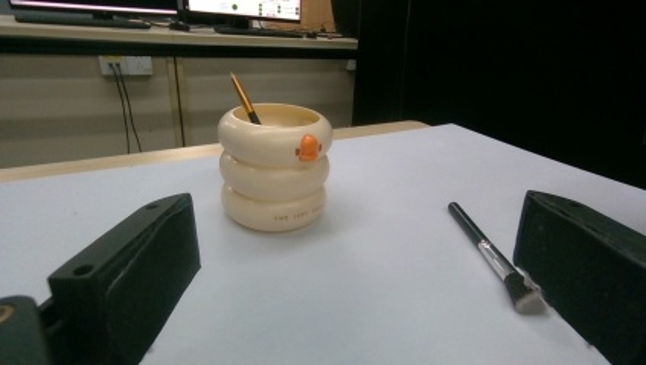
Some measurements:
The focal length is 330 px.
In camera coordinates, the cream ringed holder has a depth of 27.2 centimetres.
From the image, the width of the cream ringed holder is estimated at 9.6 centimetres.
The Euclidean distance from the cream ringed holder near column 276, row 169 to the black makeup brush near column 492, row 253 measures 20.2 centimetres.
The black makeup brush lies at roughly 28.8 centimetres from the camera.
